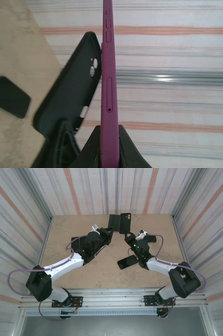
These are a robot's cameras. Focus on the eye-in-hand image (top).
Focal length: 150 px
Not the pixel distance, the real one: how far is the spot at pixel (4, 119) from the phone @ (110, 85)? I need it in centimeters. That's roughly 43.6 centimeters.
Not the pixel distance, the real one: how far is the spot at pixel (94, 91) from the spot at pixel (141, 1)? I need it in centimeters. That's roughly 36.2 centimeters.
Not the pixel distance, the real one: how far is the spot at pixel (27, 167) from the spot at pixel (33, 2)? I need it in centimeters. That's roughly 55.6 centimeters.
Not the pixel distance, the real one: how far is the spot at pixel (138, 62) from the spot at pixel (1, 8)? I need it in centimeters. That's roughly 55.4 centimeters.
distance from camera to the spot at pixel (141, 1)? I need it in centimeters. Looks like 45.6 centimeters.
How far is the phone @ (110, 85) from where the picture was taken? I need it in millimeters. That's 85 millimeters.
